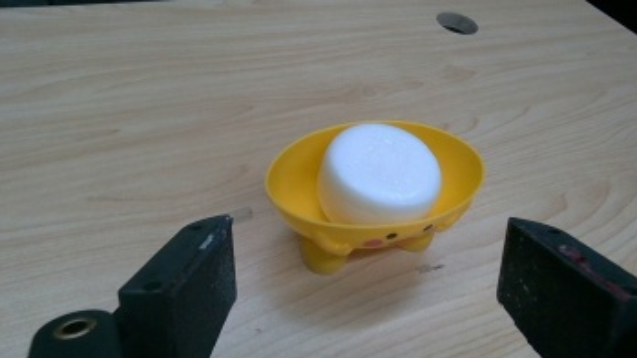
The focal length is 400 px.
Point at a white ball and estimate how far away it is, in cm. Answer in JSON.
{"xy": [380, 172], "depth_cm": 20.2}
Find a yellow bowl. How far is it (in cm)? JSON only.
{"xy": [329, 240], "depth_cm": 19.8}
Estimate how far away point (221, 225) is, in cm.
9.0
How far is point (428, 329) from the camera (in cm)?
22.4
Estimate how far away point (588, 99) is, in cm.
40.4
